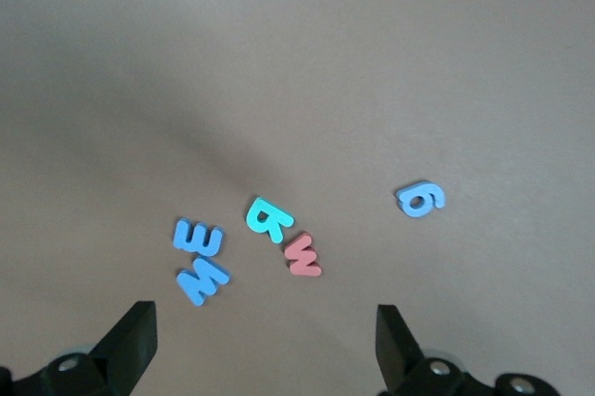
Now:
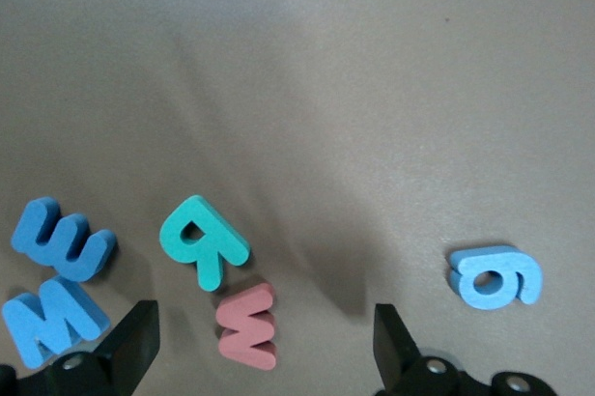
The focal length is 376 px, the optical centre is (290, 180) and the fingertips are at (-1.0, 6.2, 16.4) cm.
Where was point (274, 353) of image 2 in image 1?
[319, 266]
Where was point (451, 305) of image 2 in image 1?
[402, 218]
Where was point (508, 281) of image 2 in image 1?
[427, 199]
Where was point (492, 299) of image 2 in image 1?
[421, 210]
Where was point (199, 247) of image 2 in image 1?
[268, 223]
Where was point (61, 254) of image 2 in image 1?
[200, 244]
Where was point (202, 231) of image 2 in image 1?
[267, 214]
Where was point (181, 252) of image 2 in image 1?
[259, 227]
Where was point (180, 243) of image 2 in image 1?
[257, 223]
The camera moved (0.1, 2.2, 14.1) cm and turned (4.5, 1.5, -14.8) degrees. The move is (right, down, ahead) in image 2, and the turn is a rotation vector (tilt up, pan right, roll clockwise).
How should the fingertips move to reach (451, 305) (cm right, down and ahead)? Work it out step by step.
In image 1: (402, 218)
Lens distortion: small
Corrected for the turn = (402, 218) rotated by (-4.5, -1.5, 14.8) degrees = (376, 274)
Parallax in x = 376 - 451 = -75 px
Pixels from centre = 376 - 290 = 86 px
Depth = (focal length * move right - pixels from centre * move ahead) / parallax = (376 * 0.1 - 86 * 14.1) / (-75) = (37.6 - 1212.6) / (-75) = -1175 / (-75) = 15.7 cm
Right of the camera = (x - centre x) * depth / focal length = (451 - 290) * 15.7 / 376 = 6.7 cm
Down from the camera = (y - centre y) * depth / focal length = (305 - 180) * 15.7 / 376 = 5.2 cm
Offset = (right, down, depth) - fingertips = (6.7, 5.2, 15.7) - (-1.0, 6.2, 16.4) = (7.7, -1.0, -0.7) cm
Between the fingers? no
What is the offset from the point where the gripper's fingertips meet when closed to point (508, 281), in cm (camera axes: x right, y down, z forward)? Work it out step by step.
In image 1: (427, 199)
Lens distortion: small
Corrected for the turn = (427, 199) rotated by (-4.5, -1.5, 14.8) degrees = (404, 261)
Parallax in x = 404 - 508 = -104 px
Pixels from centre = 404 - 290 = 114 px
Depth = (focal length * move right - pixels from centre * move ahead) / parallax = (376 * 0.1 - 114 * 14.1) / (-104) = (37.6 - 1607.4) / (-104) = -1569.8 / (-104) = 15.1 cm
Right of the camera ≈ 8.9 cm
Down from the camera ≈ 4.1 cm
Offset = (right, down, depth) - fingertips = (8.9, 4.1, 15.1) - (-1.0, 6.2, 16.4) = (9.9, -2.1, -1.3) cm
Between the fingers? no
